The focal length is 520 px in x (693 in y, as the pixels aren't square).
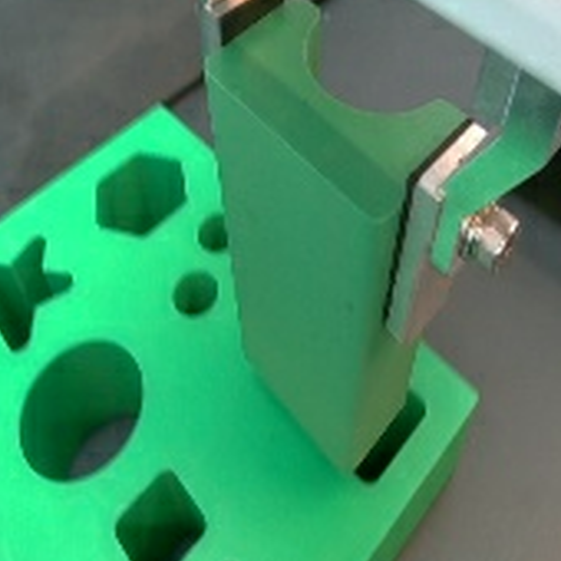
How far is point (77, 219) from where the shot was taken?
279 mm

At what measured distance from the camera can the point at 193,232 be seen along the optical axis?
269 millimetres

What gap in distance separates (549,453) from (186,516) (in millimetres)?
176

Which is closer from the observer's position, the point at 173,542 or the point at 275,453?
the point at 275,453

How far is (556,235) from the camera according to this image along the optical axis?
1.048 ft

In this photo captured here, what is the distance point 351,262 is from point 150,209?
228 mm

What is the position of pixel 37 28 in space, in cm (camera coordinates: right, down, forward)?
(-16.6, -13.0, 36.4)

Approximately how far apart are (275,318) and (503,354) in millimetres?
166

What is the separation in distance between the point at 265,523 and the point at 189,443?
0.04m

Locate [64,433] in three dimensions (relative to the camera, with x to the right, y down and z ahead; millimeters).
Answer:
(-106, 57, 251)

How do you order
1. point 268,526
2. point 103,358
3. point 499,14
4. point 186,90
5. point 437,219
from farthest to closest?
1. point 186,90
2. point 103,358
3. point 268,526
4. point 437,219
5. point 499,14

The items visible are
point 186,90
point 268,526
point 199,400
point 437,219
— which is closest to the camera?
point 437,219

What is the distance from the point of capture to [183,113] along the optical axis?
40.5 cm

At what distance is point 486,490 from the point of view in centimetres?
24.0

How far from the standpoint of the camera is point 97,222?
0.916ft

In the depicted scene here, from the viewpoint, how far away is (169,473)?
204 mm

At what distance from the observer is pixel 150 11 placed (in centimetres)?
40.1

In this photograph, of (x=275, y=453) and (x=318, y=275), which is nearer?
(x=318, y=275)

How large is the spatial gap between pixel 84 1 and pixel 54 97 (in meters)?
0.06

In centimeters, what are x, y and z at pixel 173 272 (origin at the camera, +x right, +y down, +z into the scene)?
(-5.2, -0.3, 25.5)

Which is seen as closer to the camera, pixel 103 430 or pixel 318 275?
pixel 318 275

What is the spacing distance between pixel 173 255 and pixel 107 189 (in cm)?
6.6

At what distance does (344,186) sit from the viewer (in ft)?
0.38
